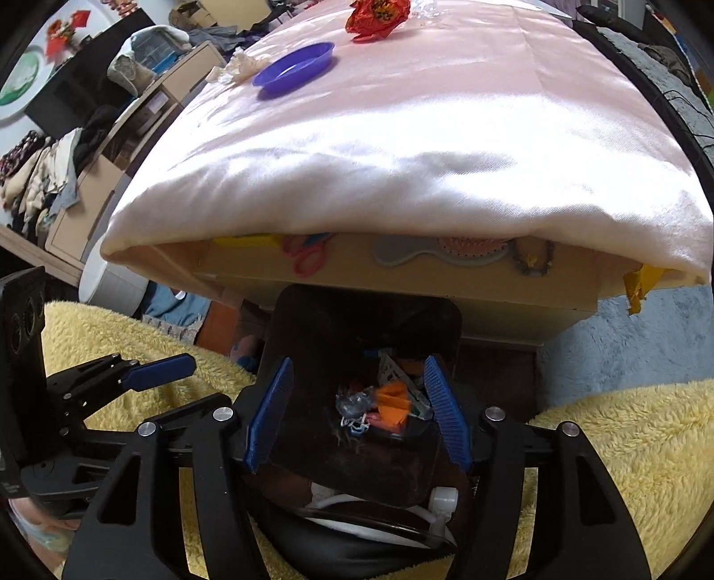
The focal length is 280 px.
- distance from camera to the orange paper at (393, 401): 0.393 meters
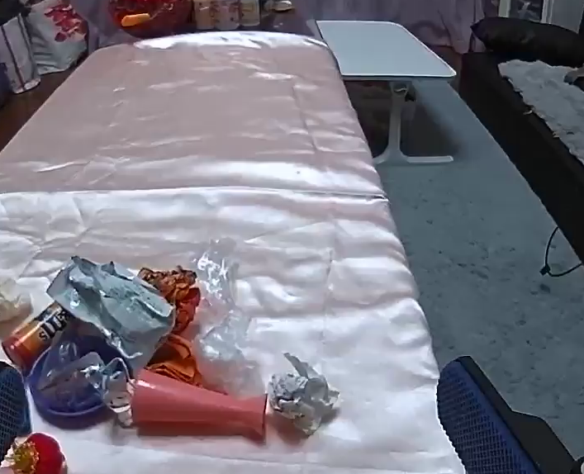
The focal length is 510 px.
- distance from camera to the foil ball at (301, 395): 0.324 meters
